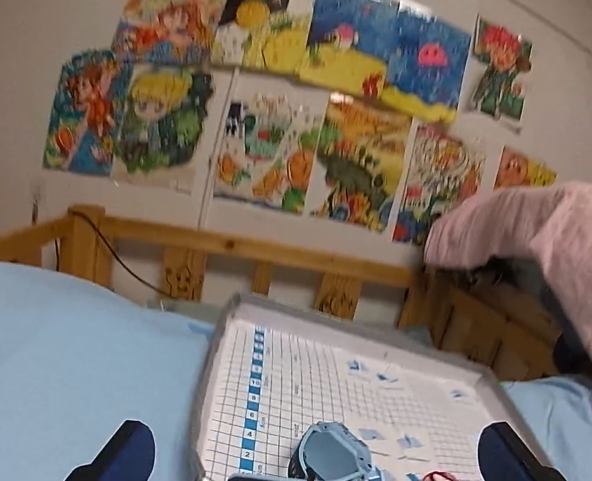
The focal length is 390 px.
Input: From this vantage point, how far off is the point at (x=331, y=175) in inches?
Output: about 44 inches
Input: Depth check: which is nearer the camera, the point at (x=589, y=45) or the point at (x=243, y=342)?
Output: the point at (x=243, y=342)
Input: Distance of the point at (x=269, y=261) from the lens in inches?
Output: about 42 inches
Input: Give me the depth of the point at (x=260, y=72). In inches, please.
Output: about 41 inches
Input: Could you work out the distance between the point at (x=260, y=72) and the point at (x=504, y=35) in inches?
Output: about 33 inches
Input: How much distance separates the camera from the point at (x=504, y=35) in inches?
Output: about 42 inches
